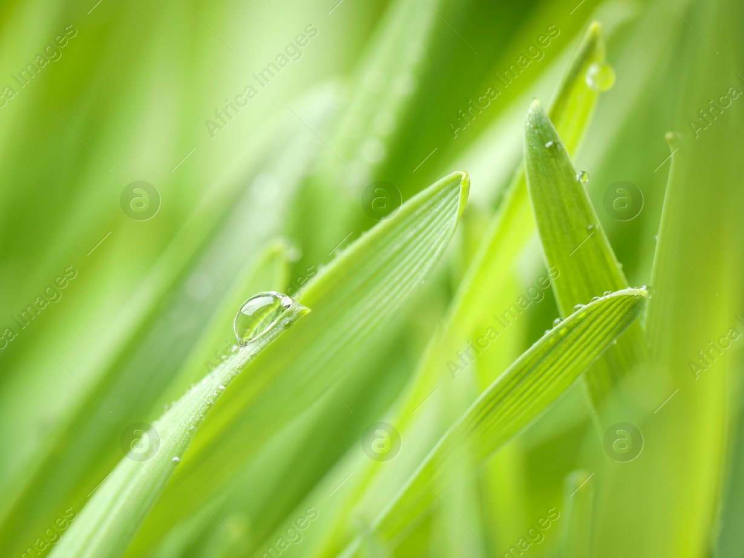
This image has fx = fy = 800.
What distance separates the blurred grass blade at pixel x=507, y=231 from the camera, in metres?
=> 0.038m
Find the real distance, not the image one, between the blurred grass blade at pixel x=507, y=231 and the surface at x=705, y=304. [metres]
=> 0.009m
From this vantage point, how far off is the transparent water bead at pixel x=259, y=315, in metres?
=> 0.035m
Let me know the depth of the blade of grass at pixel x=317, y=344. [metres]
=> 0.034m
